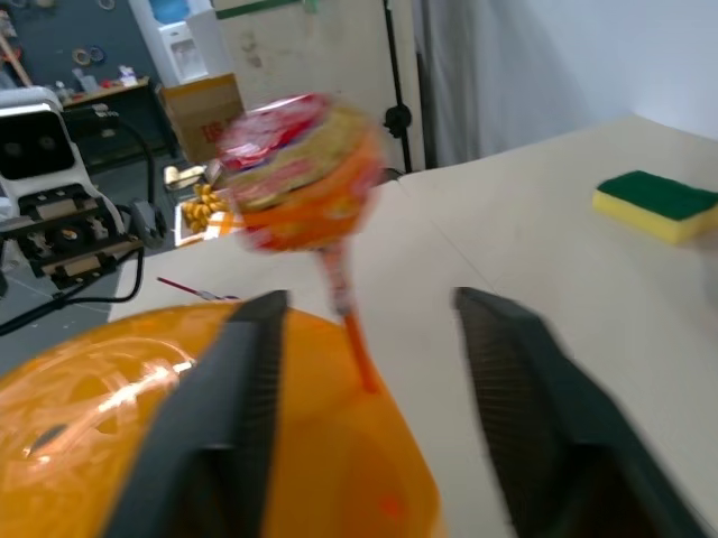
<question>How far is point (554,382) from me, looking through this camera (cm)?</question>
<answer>About 6.6 centimeters</answer>
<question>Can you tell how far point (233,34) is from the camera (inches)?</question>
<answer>About 35.8 inches</answer>
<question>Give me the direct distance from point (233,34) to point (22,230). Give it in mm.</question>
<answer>About 833 millimeters</answer>
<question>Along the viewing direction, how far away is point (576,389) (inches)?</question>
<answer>About 2.5 inches</answer>
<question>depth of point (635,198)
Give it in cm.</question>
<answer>About 45.0 centimeters</answer>
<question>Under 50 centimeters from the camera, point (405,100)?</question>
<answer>Nope</answer>
